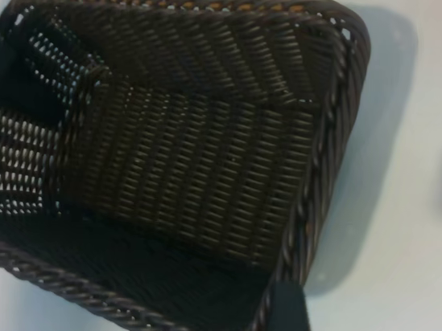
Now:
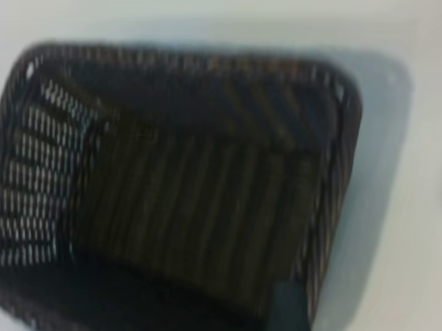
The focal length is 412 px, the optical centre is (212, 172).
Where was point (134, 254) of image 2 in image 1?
[124, 208]
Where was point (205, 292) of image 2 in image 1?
[197, 245]
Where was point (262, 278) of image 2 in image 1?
[256, 230]
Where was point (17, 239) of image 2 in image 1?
[1, 192]
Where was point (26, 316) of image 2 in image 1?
[10, 264]
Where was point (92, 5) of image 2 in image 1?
out of view
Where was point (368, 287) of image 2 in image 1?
[365, 238]
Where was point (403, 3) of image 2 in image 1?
out of view
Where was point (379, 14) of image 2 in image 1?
out of view
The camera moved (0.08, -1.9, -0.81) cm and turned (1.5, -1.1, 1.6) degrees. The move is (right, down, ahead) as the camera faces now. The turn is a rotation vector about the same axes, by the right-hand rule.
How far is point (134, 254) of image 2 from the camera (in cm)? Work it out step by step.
Match in image 1: (124, 208)
Lens distortion: small
Corrected for the turn = (124, 208) rotated by (-1.5, 1.1, -1.6) degrees = (133, 221)
Disparity in y = 221 - 254 = -33 px
Pixels from centre = 221 - 172 = 49 px
Depth = (focal length * move down - pixels from centre * move ahead) / disparity = (412 * (-1.9) - 49 * (-0.81)) / (-33) = (-782.8 - (-39.69)) / (-33) = -743.11 / (-33) = 22.5 cm
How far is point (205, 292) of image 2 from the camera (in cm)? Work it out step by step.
Match in image 1: (197, 245)
Lens distortion: small
Corrected for the turn = (197, 245) rotated by (-1.5, 1.1, -1.6) degrees = (207, 256)
Disparity in y = 256 - 292 = -36 px
Pixels from centre = 256 - 172 = 84 px
Depth = (focal length * move down - pixels from centre * move ahead) / disparity = (412 * (-1.9) - 84 * (-0.81)) / (-36) = (-782.8 - (-68.04)) / (-36) = -714.76 / (-36) = 19.9 cm
